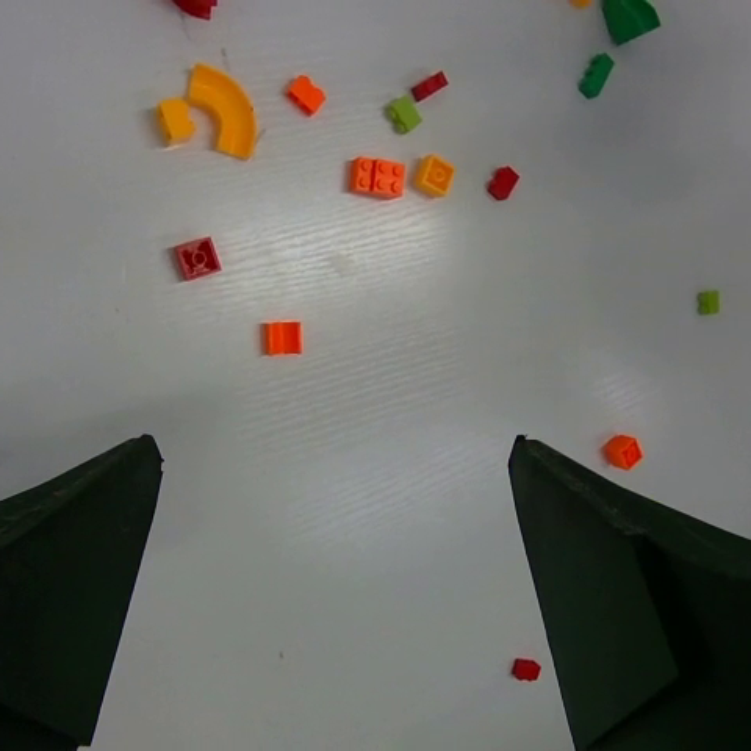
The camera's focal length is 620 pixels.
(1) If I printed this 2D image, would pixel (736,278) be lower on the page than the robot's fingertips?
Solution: no
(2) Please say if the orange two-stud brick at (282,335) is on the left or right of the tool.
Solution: left
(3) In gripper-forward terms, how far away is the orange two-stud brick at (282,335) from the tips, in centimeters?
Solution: about 12.4 centimeters
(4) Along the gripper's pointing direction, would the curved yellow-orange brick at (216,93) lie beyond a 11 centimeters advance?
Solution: yes
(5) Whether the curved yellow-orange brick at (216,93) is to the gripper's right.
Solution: no
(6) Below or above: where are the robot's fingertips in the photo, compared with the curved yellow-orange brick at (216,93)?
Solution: below
